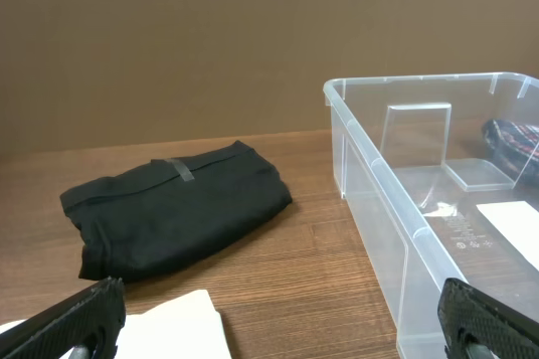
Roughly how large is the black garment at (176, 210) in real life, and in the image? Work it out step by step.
Actual size ≈ 22.2 cm
Edge pixels: (85, 241), (278, 177)
Size in the image = √((278 − 85)² + (241 − 177)²) = 203 px
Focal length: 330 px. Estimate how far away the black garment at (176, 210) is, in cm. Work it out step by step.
Distance = focal length × actual size ÷ size in the image = 330 × 22.2 ÷ 203 = 36.1 cm
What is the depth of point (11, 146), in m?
0.578
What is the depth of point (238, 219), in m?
0.358
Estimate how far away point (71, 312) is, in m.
0.073
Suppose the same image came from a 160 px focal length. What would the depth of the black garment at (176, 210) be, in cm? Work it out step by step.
Distance = focal length × actual size ÷ size in the image = 160 × 22.2 ÷ 203 = 17.5 cm
